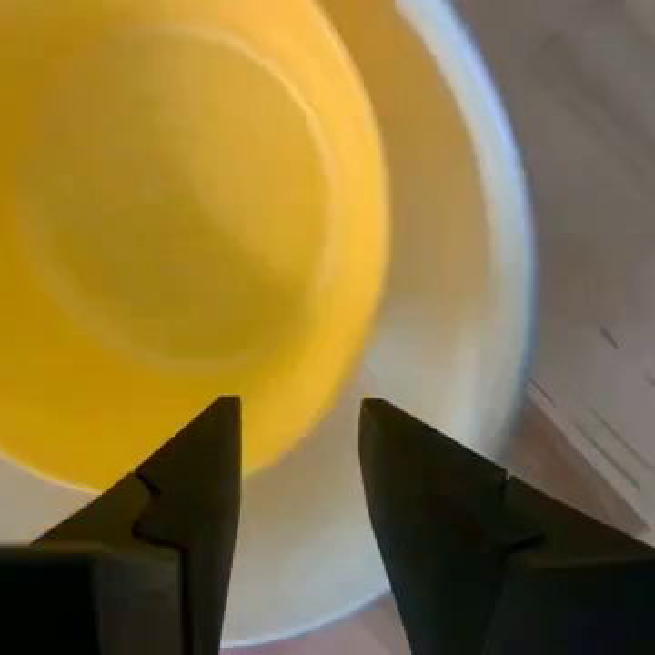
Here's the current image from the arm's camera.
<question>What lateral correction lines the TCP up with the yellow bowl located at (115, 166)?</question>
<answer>left by 4.7 cm</answer>
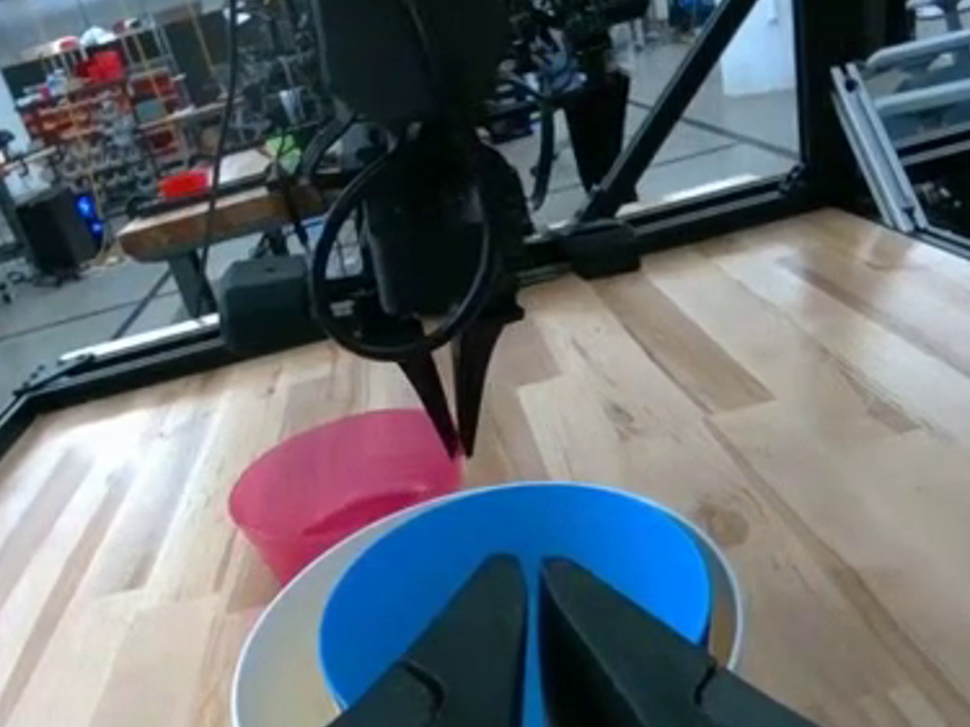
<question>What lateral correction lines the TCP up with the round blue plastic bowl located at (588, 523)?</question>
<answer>right by 3.6 cm</answer>
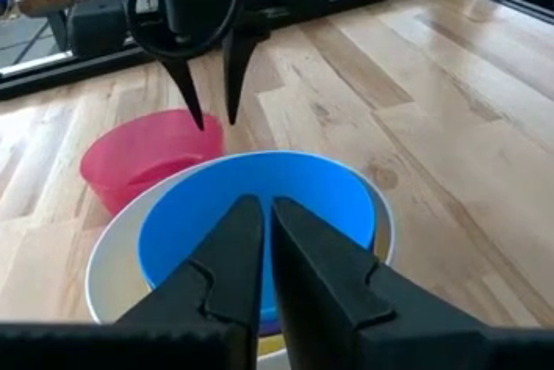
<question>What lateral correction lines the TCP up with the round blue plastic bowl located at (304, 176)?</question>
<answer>right by 3.8 cm</answer>
